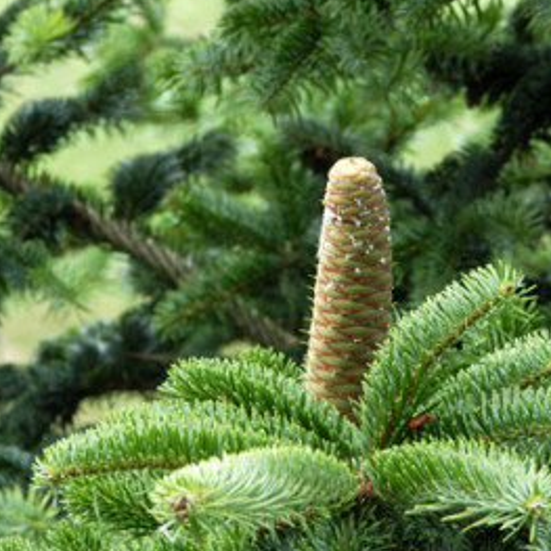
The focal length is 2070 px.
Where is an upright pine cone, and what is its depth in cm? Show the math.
Location: (350, 283)
Edge pixels: (338, 409), (361, 158)
Span in pixels = sqrt((361 - 338)**2 + (409 - 158)**2) = 252 px
True span ~ 14.0 cm
Depth = focal length * true span / span in pixels = 2070 * 14.0 / 252 = 115.0 cm
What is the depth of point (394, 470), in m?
1.055
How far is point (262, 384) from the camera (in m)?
1.114
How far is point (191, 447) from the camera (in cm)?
104.5
